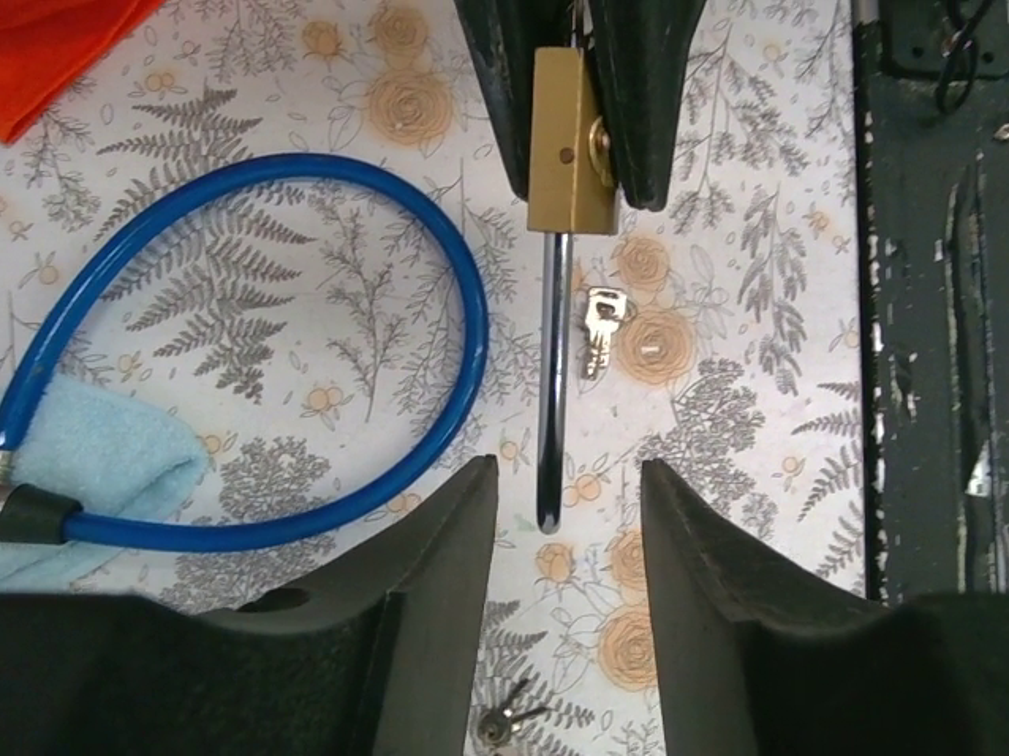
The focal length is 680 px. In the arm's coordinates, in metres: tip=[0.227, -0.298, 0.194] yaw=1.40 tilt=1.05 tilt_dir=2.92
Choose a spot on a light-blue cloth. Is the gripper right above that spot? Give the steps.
Light-blue cloth: at (113, 454)
Going straight down, the gripper lands at: (541, 489)
Gap right in the image ≈ -0.188 m
Gap up in the image ≈ 0.013 m
Image right, in the arm's axes = (cos(yaw), sin(yaw)) = (cos(1.40), sin(1.40)) = (0.170, 0.985)
Image up, in the arm's axes = (-sin(yaw), cos(yaw)) = (-0.985, 0.170)
Move = gap right * image right + gap up * image up = -0.188 * (0.170, 0.985) + 0.013 * (-0.985, 0.170) = (-0.045, -0.183) m
New position = tip + move = (0.227, -0.298) + (-0.045, -0.183) = (0.182, -0.481) m
Length of the move = sqrt((-0.045)^2 + (-0.183)^2) = 0.188 m
Lined up (within 0.02 m)? 0.188 >= 0.02, so no
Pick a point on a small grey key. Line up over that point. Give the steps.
Small grey key: at (606, 312)
Going straight down, the gripper lands at: (541, 489)
Gap right in the image ≈ 0.030 m
Gap up in the image ≈ 0.085 m
Image right, in the arm's axes = (cos(yaw), sin(yaw)) = (cos(1.40), sin(1.40)) = (0.170, 0.985)
Image up, in the arm's axes = (-sin(yaw), cos(yaw)) = (-0.985, 0.170)
Move = gap right * image right + gap up * image up = 0.030 * (0.170, 0.985) + 0.085 * (-0.985, 0.170) = (-0.079, 0.044) m
New position = tip + move = (0.227, -0.298) + (-0.079, 0.044) = (0.148, -0.254) m
Length of the move = sqrt((-0.079)^2 + 0.044^2) = 0.090 m
Lined up already (within 0.02 m)? 0.090 >= 0.02, so no
